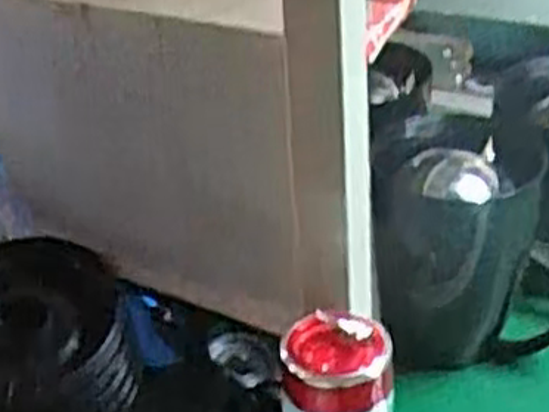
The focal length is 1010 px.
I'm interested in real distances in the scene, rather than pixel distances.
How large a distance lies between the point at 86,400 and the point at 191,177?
0.356 meters

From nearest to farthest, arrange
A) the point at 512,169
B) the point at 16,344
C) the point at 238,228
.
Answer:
the point at 16,344 → the point at 512,169 → the point at 238,228

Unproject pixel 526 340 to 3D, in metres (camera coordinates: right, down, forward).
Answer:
(0.214, 0.116, 0.887)

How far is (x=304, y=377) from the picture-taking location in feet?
1.992

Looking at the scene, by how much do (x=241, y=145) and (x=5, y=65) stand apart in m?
0.221

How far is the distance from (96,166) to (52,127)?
0.264ft

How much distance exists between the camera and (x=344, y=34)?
64.4cm

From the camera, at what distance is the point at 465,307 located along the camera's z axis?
86.6 centimetres

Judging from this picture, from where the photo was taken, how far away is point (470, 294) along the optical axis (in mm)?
860

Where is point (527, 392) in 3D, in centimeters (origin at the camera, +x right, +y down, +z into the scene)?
(21.4, 15.8, 87.7)

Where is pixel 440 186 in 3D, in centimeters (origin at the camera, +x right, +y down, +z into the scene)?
(13.0, -1.5, 81.3)

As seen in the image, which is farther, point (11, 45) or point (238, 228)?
point (238, 228)

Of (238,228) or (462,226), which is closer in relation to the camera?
(462,226)

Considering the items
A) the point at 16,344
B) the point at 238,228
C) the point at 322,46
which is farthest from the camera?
the point at 238,228

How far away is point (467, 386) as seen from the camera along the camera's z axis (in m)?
0.878

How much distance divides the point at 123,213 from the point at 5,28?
300 mm

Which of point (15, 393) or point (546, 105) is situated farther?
point (546, 105)

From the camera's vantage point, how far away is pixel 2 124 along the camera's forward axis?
900 mm

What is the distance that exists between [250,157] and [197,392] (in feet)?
0.748

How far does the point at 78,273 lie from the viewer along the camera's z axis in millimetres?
660

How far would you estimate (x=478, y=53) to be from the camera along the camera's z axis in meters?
1.376

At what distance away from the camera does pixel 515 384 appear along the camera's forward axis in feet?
2.881

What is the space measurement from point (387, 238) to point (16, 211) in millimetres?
304
